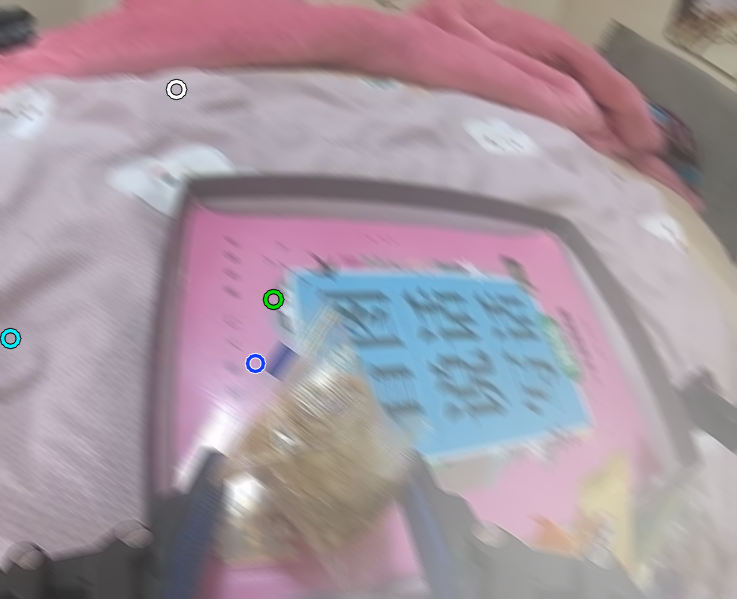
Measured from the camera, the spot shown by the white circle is 32.3 cm away.
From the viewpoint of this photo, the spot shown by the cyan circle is 13.5 cm away.
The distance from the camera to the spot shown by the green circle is 19.5 cm.
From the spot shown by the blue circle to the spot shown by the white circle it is 32.9 cm.
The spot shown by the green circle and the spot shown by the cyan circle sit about 14.7 cm from each other.
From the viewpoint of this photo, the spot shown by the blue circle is 16.7 cm away.
